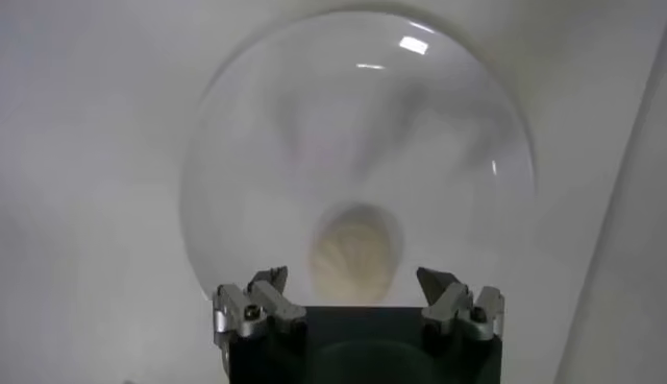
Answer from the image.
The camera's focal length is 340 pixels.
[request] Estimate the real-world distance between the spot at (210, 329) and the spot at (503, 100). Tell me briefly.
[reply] The distance is about 34.8 cm.
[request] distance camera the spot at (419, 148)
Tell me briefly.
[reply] The camera is 31.7 cm from the spot at (419, 148).
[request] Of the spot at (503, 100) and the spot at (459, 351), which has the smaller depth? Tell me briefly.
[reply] That's the spot at (459, 351).
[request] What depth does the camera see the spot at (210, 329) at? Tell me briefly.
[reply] About 33.0 cm from the camera.
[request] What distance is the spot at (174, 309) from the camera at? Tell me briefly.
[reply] About 32.6 cm.
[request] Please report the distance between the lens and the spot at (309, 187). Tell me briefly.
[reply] It's about 31.7 cm away.
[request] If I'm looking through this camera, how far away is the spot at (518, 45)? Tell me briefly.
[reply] Depth: 31.9 cm.
